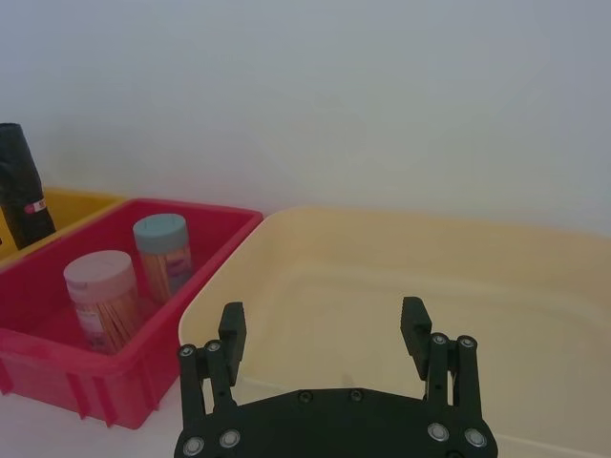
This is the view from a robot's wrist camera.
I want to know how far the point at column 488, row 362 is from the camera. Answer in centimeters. ~31.2cm.
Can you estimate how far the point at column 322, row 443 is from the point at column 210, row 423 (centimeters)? ~3.1cm.
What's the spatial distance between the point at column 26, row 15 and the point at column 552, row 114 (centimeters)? ~57.2cm.
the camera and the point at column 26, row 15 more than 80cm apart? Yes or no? No.
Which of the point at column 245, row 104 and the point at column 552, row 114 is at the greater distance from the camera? The point at column 245, row 104.
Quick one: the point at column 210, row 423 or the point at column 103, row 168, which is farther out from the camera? The point at column 103, row 168.
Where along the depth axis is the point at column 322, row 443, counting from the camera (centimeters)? ~9.5cm.
